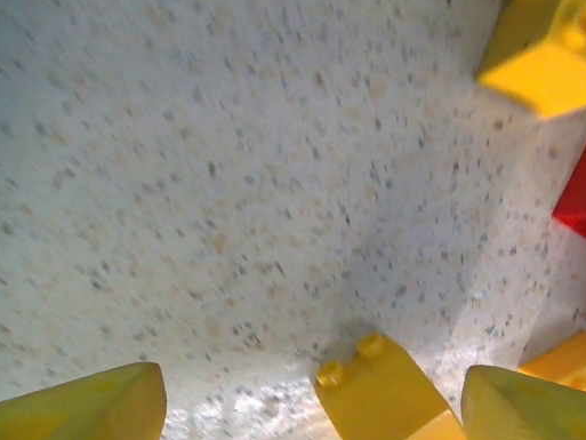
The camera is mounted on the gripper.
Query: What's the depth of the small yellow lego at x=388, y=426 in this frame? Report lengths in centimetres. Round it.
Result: 13
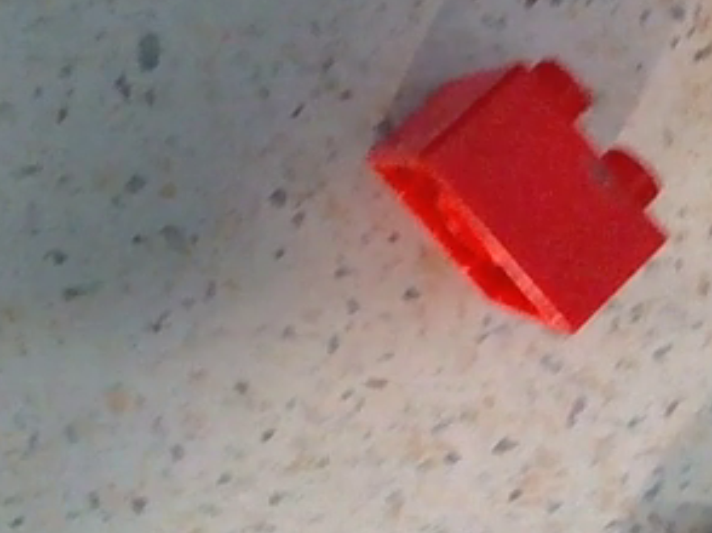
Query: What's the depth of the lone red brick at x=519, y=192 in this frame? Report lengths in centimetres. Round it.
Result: 12
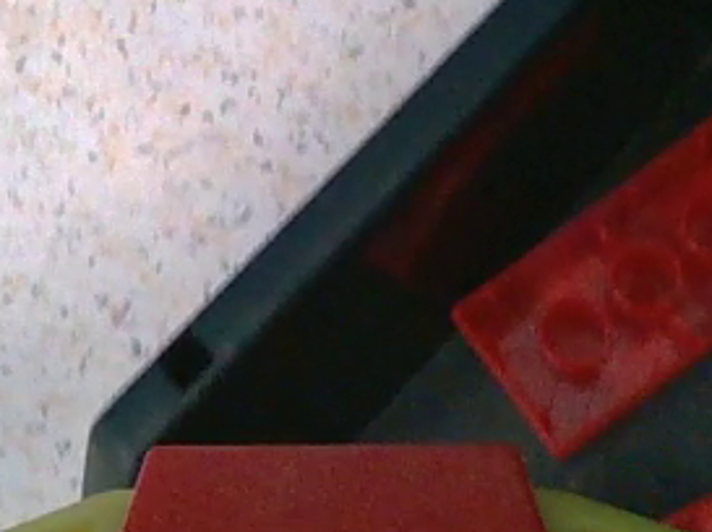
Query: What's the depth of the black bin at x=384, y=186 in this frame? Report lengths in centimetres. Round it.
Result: 14
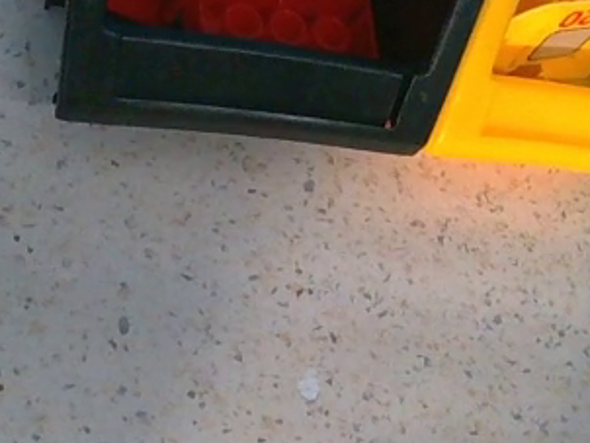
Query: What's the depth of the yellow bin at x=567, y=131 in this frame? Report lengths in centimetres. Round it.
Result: 28
